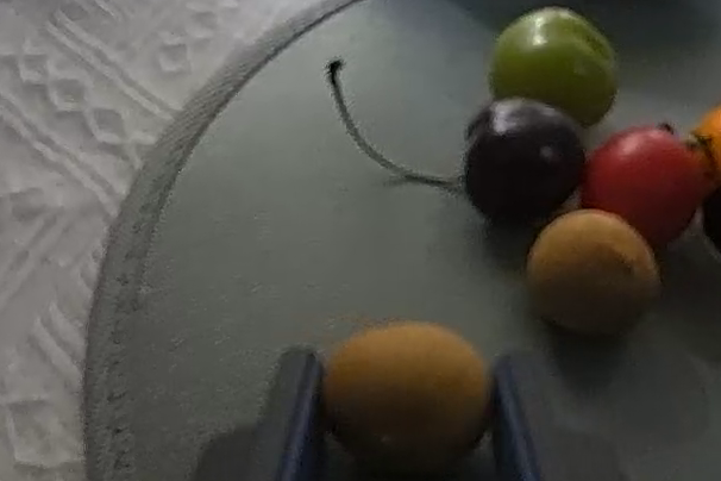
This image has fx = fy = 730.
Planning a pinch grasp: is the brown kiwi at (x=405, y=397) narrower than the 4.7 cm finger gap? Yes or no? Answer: yes
